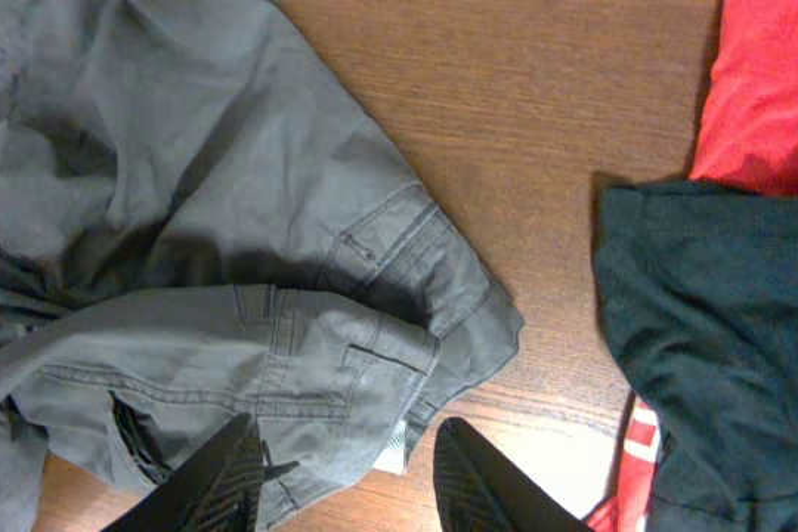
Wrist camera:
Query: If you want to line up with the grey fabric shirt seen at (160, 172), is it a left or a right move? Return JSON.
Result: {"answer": "left"}
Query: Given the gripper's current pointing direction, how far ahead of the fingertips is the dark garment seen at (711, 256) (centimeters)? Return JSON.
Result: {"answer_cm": 18.5}
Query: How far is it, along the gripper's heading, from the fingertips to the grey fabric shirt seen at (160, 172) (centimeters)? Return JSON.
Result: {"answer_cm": 24.1}
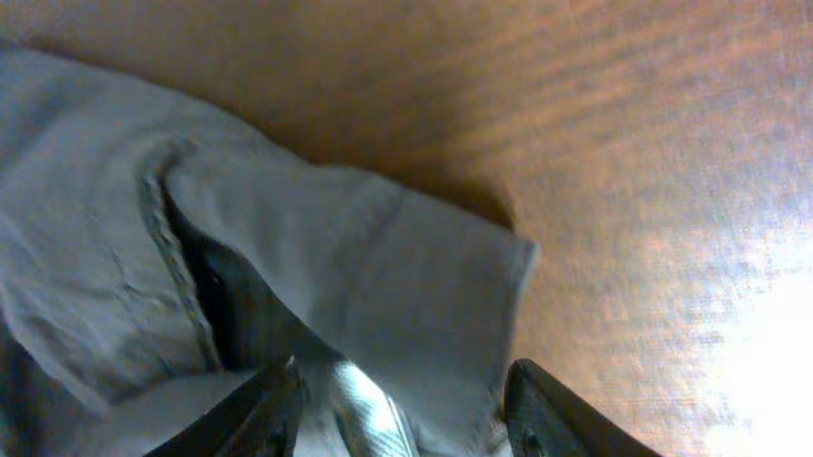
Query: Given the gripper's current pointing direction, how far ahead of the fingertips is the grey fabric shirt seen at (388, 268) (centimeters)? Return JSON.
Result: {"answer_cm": 2.7}
